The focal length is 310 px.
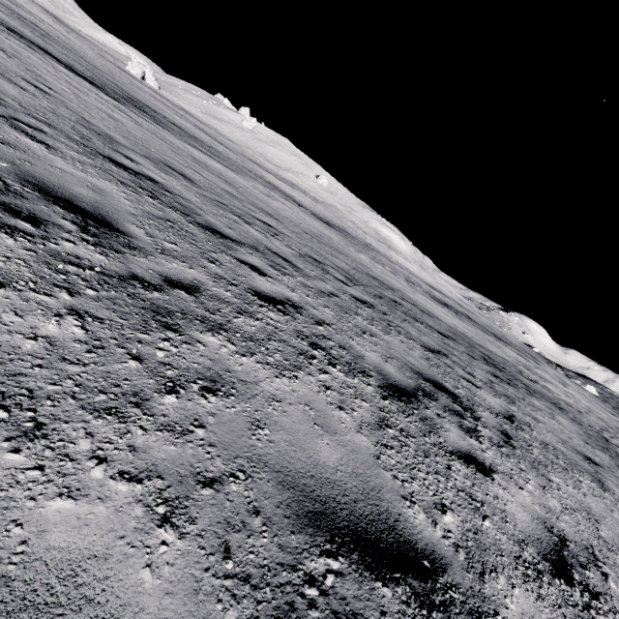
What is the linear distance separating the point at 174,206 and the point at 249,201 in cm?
658

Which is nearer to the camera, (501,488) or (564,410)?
(501,488)

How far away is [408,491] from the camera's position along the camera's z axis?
2.52 metres

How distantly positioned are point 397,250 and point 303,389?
7823 centimetres

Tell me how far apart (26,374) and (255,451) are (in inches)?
50.5

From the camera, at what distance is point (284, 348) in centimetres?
337

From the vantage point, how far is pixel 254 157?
61375 millimetres

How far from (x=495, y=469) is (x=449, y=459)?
3.37 ft

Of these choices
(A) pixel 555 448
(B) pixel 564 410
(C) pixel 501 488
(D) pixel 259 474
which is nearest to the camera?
(D) pixel 259 474

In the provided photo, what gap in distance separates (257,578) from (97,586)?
634 millimetres

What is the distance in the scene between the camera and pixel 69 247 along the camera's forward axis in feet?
8.73

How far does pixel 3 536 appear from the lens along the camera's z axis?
103 centimetres

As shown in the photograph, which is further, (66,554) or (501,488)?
(501,488)

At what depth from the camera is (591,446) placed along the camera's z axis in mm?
9594

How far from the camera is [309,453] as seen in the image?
2.23 metres

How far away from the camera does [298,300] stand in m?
5.07

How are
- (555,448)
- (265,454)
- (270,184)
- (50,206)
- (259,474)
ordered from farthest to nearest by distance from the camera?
(270,184) > (555,448) > (50,206) > (265,454) > (259,474)

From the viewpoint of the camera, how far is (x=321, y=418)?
2.68 meters

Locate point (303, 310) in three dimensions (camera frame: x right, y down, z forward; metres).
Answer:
(-0.10, 0.02, 4.77)

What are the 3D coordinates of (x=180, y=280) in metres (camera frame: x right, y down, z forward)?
(-1.38, -0.32, 3.32)

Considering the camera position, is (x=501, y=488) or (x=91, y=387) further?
(x=501, y=488)

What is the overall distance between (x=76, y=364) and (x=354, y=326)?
14.7ft

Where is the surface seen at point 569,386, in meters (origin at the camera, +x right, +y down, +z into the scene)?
(29.68, 8.79, 35.38)
